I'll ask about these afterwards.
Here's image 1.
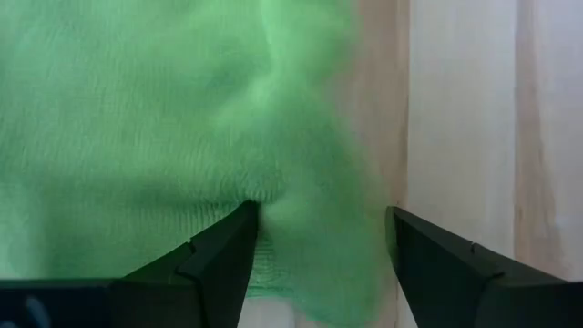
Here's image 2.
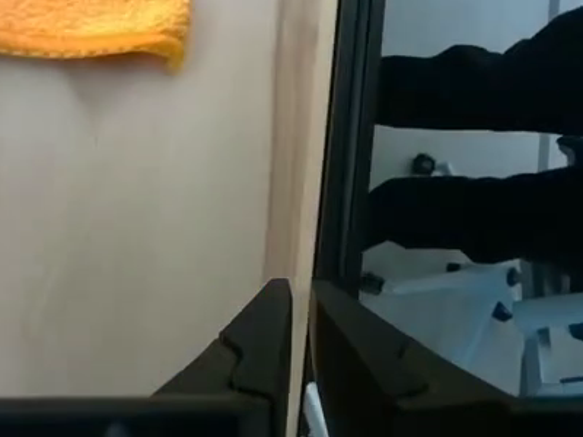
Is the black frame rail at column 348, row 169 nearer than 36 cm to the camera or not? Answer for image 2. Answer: yes
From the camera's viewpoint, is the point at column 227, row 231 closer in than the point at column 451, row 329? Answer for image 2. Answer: yes
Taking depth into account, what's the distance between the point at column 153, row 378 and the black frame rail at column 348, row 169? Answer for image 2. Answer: Just about 8.9 cm.
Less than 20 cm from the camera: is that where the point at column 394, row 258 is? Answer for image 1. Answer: yes
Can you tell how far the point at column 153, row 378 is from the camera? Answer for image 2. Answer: It's 12.5 cm away.
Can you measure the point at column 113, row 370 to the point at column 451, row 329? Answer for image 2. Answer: Straight line: 134.1 cm.
